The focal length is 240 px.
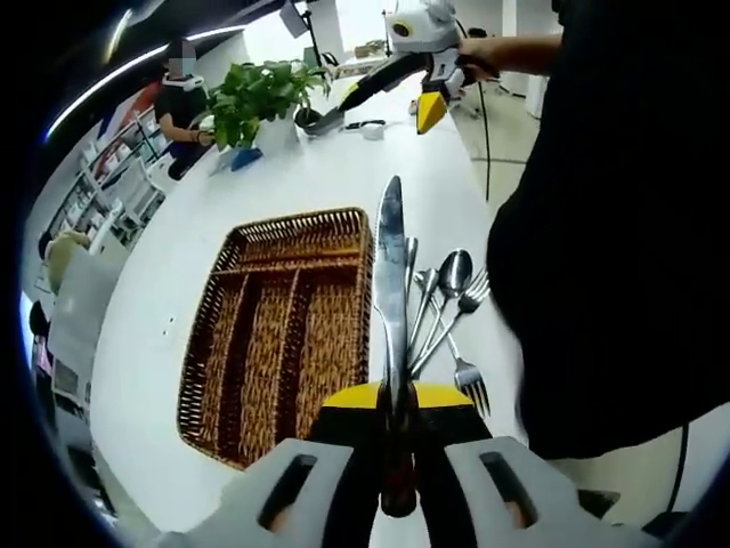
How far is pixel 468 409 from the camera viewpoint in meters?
0.083

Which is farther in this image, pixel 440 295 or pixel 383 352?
pixel 440 295

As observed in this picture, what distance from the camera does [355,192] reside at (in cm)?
36.1

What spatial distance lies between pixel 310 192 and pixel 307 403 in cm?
31.8

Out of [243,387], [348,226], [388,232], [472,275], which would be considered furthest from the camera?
[348,226]

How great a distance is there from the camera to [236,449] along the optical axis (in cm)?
16.7

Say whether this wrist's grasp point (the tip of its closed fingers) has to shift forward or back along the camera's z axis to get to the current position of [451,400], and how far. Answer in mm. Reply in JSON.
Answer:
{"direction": "back", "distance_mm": 32}

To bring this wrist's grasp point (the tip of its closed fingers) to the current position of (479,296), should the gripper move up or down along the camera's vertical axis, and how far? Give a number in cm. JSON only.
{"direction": "up", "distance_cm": 3.3}

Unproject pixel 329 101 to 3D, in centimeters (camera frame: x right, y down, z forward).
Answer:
(-20.8, -62.9, 65.7)

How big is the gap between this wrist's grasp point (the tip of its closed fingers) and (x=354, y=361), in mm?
79

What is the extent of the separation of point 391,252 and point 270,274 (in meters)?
0.188

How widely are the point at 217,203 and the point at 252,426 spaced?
0.425 metres

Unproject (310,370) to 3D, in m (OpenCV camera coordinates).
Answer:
(-0.078, 0.090, 0.222)

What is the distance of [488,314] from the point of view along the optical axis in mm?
247

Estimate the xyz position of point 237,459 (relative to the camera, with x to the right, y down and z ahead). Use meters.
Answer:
(-0.155, 0.184, 0.159)

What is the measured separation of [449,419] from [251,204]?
0.439 m

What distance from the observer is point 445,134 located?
0.467 metres

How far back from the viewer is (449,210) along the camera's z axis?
1.084 feet

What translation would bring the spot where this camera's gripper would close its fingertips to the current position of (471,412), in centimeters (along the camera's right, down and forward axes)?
(3.5, 0.1, -4.5)

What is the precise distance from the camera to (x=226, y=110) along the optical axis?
37.9 cm

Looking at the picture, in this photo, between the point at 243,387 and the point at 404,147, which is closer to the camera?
the point at 243,387

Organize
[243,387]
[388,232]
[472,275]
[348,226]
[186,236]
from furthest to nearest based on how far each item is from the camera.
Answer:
[186,236] > [348,226] > [472,275] > [243,387] > [388,232]

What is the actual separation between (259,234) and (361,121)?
417 mm

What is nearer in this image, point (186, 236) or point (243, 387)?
point (243, 387)

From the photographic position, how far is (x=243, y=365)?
0.219 metres

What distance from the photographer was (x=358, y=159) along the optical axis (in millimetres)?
414

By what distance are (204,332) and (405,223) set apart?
30.5cm
